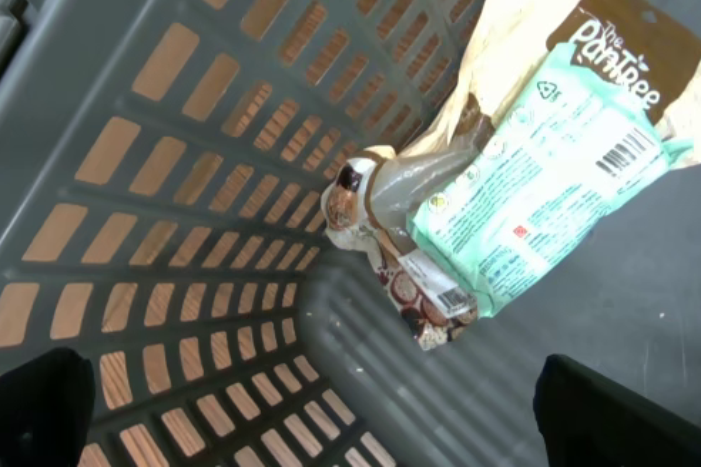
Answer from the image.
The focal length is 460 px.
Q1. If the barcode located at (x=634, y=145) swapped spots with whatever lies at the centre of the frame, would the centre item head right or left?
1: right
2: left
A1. 1

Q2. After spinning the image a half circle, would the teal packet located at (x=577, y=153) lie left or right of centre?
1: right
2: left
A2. 2

